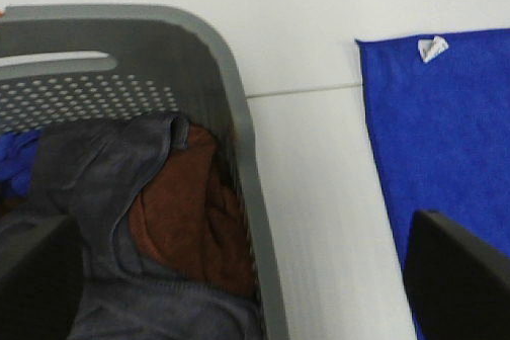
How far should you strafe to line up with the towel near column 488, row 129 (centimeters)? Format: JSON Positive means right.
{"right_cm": 21.7}
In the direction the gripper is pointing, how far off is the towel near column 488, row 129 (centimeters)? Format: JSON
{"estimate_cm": 30.0}
